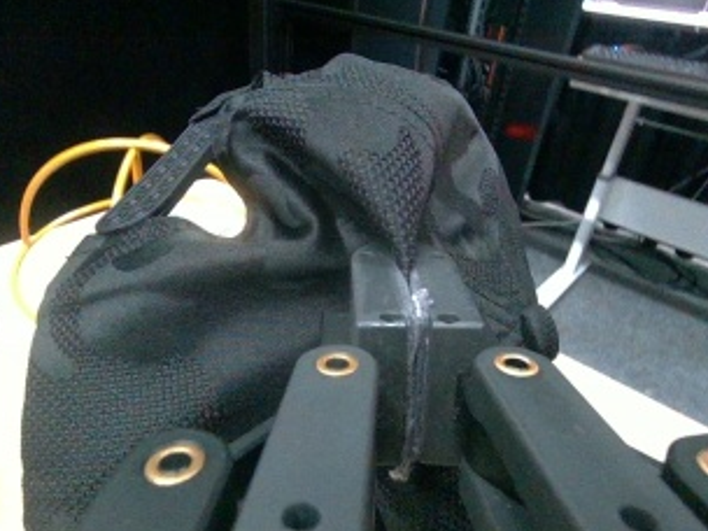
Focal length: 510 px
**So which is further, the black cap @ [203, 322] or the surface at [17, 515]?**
surface at [17, 515]

